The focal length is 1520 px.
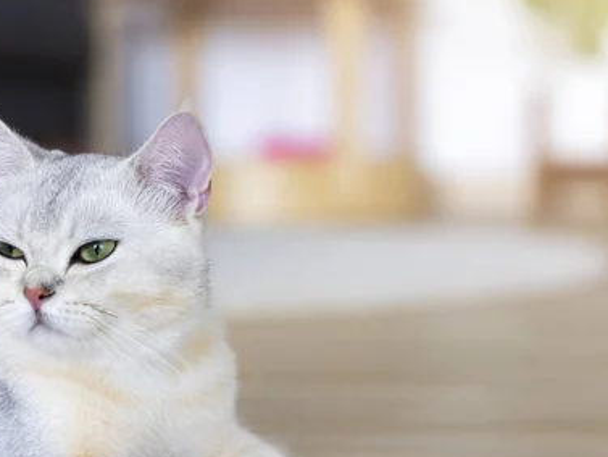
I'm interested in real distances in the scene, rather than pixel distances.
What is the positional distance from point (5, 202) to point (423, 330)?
157cm

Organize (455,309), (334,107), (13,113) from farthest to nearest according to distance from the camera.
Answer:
1. (334,107)
2. (13,113)
3. (455,309)

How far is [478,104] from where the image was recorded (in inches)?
239

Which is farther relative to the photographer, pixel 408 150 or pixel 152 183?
pixel 408 150

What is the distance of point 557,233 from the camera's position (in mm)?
4988

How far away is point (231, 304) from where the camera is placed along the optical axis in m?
3.17

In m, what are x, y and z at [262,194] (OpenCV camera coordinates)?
(-0.16, -0.13, 5.64)

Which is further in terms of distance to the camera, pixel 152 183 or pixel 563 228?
pixel 563 228

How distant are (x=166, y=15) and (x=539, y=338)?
372 cm

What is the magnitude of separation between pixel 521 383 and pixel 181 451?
969 mm

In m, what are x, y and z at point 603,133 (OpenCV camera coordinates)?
(1.19, -0.38, 6.04)

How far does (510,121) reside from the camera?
19.9ft

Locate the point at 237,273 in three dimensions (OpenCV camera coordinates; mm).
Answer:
(-160, 109, 3676)

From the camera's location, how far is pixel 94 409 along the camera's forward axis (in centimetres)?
131

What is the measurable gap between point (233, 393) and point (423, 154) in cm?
475

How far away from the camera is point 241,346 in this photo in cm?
262

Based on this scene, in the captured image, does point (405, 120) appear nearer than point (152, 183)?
No

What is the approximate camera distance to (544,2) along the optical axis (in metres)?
5.85

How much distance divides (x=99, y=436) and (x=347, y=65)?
14.1ft

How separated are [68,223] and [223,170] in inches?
171

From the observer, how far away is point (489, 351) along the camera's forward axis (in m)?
2.55

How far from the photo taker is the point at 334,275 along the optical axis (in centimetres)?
372

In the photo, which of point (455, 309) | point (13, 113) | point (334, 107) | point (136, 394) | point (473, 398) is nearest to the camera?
point (136, 394)
